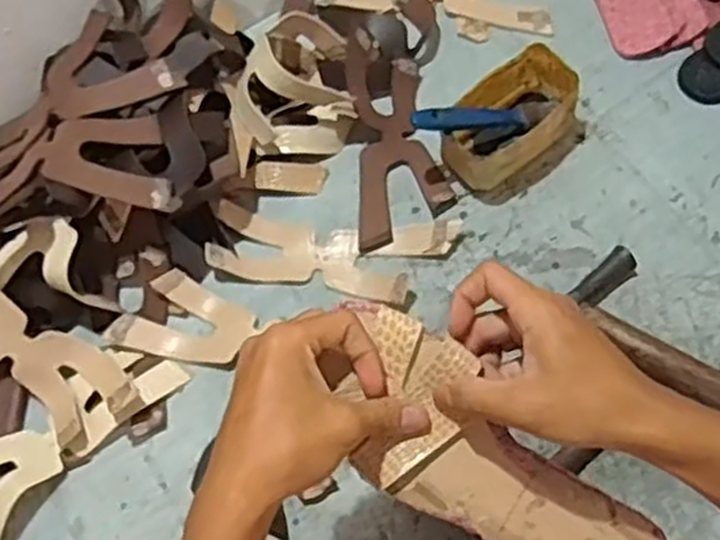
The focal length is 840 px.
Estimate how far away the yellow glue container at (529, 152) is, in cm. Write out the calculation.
Endpoints: (452, 176), (577, 73)
Physical span ≈ 14.8 cm
Span in pixels = √((577 − 452)² + (176 − 73)²) = 162 px
Distance from the camera = focal length × physical span ÷ span in pixels = 840 × 14.8 ÷ 162 = 76.7 cm
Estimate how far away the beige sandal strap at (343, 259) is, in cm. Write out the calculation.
Endpoints: (216, 216), (461, 234)
Physical span ≈ 22.1 cm
Span in pixels = √((461 − 216)² + (234 − 216)²) = 246 px
Distance from the camera = focal length × physical span ÷ span in pixels = 840 × 22.1 ÷ 246 = 75.5 cm
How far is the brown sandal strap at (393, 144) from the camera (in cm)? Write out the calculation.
Endpoints: (357, 33), (372, 255)
Physical span ≈ 20.6 cm
Span in pixels = √((372 − 357)² + (255 − 33)²) = 223 px
Distance from the camera = focal length × physical span ÷ span in pixels = 840 × 20.6 ÷ 223 = 77.6 cm
